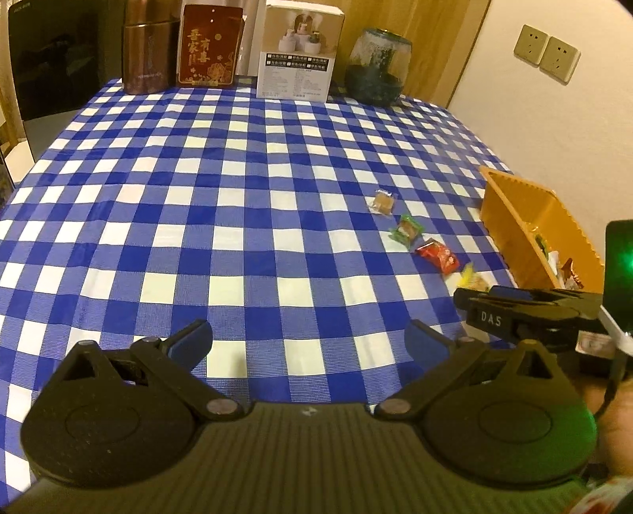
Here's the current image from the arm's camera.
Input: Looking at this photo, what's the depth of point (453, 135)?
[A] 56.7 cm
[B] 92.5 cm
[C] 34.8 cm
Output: A
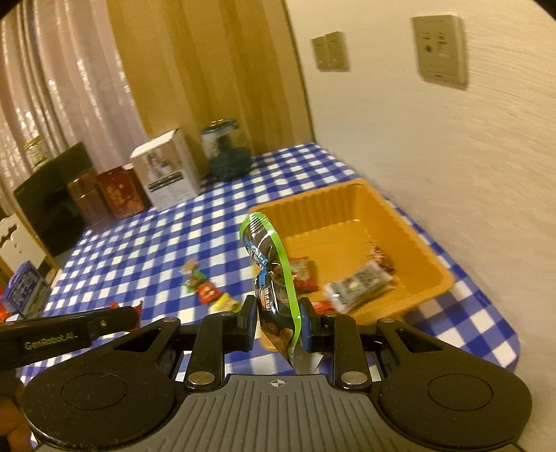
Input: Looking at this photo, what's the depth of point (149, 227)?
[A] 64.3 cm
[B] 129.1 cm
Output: A
